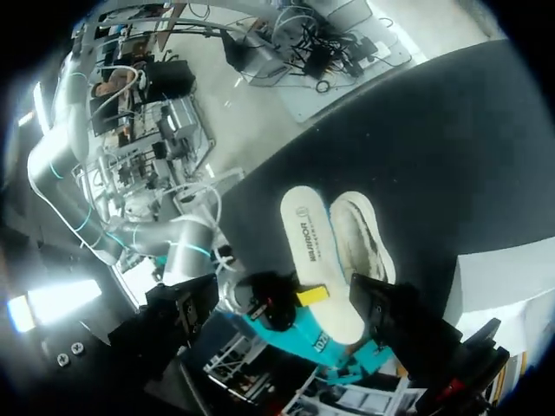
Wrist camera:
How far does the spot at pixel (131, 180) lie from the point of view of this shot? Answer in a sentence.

It's about 258.8 cm away.

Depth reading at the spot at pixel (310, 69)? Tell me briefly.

Around 76.3 cm.

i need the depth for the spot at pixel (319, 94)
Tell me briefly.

About 84.0 cm.

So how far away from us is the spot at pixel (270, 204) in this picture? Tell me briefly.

49.7 cm or so.

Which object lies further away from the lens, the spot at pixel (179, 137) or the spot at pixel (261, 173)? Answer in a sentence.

It's the spot at pixel (179, 137).

